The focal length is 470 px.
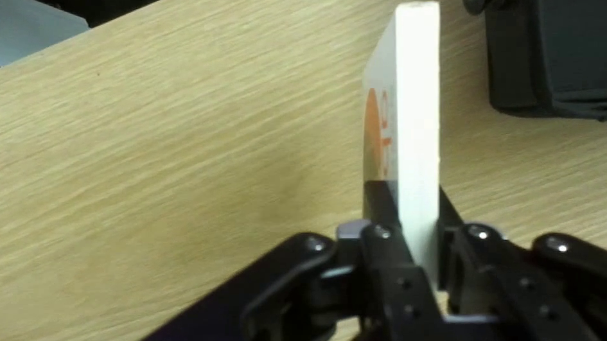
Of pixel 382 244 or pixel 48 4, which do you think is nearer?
pixel 382 244

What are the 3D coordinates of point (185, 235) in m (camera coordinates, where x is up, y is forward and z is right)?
(-0.040, 0.299, -0.074)

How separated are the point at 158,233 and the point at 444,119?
190 millimetres

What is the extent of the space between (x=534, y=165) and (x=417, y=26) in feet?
0.613

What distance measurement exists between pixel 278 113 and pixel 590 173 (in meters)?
0.195

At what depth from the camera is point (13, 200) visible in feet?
0.987

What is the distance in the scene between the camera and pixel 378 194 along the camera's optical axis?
6.11 inches

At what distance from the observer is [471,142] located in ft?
0.929

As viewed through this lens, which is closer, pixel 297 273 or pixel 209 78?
pixel 297 273

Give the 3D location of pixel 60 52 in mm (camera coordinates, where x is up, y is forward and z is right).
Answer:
(71, 288, -146)

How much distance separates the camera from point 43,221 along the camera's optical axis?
302 millimetres

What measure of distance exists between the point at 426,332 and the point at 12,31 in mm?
854

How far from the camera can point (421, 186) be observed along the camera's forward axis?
0.467 ft

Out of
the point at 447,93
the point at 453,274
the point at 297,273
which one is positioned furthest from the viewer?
the point at 447,93

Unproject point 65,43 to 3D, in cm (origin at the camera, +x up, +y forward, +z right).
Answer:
(7.7, 28.7, -14.3)

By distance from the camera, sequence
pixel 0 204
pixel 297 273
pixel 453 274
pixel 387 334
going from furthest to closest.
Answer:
pixel 0 204, pixel 453 274, pixel 297 273, pixel 387 334

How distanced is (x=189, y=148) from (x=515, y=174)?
20.1 centimetres

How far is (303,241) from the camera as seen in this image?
121mm

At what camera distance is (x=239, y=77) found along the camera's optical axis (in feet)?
0.932

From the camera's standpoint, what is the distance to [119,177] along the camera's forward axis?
0.970 ft

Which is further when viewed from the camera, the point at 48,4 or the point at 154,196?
the point at 48,4

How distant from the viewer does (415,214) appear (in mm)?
143

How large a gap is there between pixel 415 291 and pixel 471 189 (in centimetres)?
20.9
